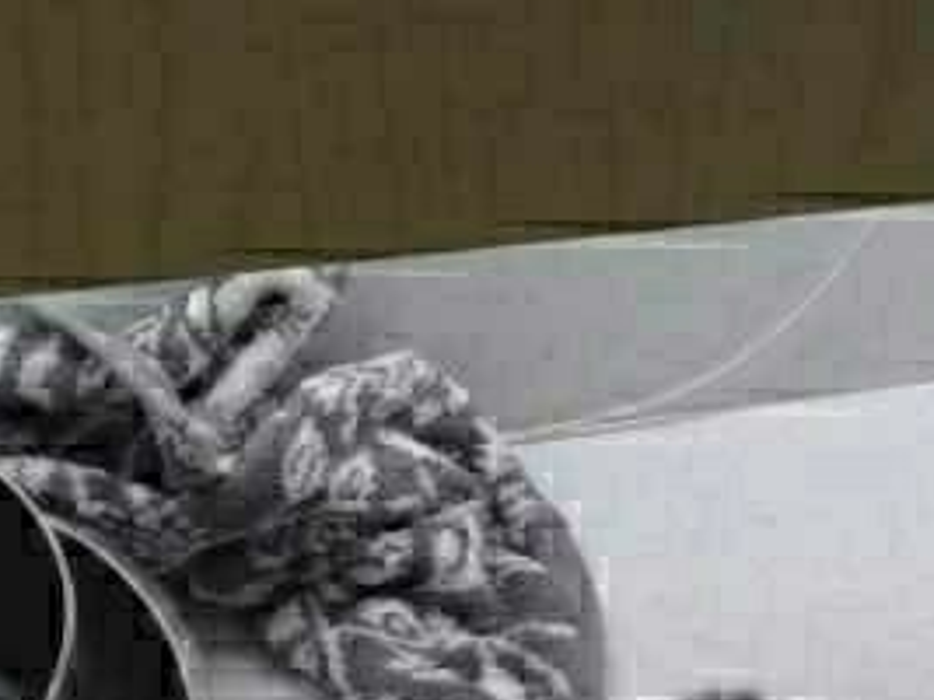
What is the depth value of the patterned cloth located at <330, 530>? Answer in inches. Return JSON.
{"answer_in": 30.2}
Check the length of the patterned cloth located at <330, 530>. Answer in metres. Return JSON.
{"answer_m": 0.201}
